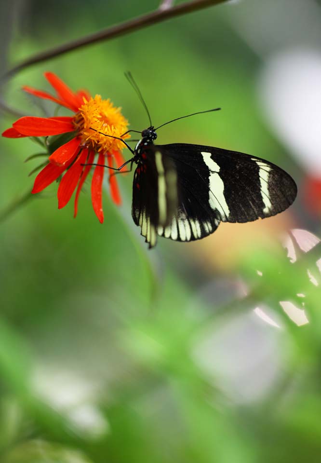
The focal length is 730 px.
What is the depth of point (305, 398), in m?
0.238
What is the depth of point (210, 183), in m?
0.177
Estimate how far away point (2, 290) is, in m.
0.260
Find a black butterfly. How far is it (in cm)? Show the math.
Pixel: (200, 188)
Edge pixels: (114, 169), (295, 194)
Size in pixels = √((295 - 114)² + (194 - 169)²) = 183 px
Physical size ≈ 4.3 cm
Depth = focal length × physical size / size in pixels = 730 × 4.3 / 183 = 17.2 cm
